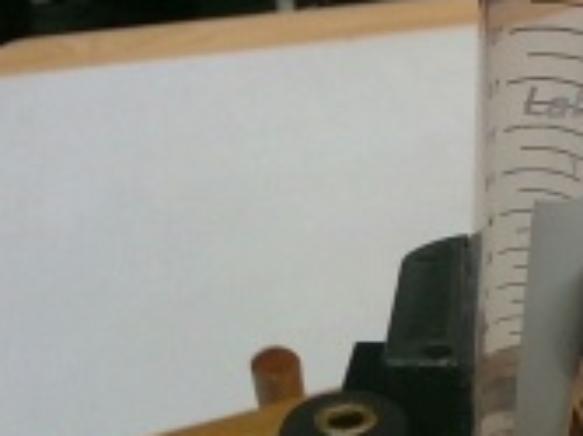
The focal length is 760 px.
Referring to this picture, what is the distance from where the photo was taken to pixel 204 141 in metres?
0.368

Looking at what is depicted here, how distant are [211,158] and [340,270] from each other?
98 mm

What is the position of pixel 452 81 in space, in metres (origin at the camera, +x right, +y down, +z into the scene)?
(0.086, -0.072, 0.400)

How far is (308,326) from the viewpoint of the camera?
26.3 cm

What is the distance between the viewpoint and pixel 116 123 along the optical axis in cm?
38.7

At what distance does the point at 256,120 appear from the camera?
0.381 metres

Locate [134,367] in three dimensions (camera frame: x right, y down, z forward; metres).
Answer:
(-0.048, 0.048, 0.256)

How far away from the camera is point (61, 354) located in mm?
264

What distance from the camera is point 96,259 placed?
30.3 centimetres

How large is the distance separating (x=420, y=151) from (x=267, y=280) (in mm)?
107

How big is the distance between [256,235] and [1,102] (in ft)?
0.565

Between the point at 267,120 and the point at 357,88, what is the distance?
5.3cm

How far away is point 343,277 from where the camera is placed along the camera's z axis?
0.282 metres

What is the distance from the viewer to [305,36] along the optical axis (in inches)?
19.45

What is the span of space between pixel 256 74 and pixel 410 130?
0.321 feet

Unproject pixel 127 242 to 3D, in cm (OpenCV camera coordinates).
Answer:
(-6.0, 1.0, 31.1)

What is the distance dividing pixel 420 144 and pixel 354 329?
0.405ft

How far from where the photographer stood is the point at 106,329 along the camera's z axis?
0.893 ft
